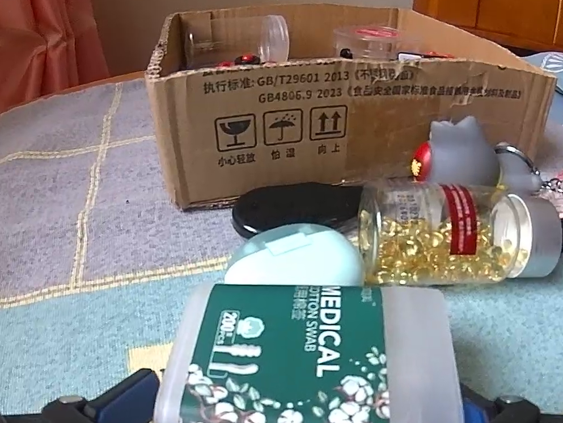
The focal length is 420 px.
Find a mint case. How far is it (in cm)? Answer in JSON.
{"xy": [291, 254], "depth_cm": 17.4}
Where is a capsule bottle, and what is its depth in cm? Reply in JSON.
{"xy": [456, 243], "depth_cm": 16.6}
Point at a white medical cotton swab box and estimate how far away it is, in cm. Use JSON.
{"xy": [308, 373], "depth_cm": 11.0}
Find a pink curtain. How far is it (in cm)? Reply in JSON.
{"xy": [13, 5], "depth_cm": 43.3}
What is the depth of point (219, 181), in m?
0.220
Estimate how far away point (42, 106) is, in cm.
35.7
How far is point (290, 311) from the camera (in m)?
0.127
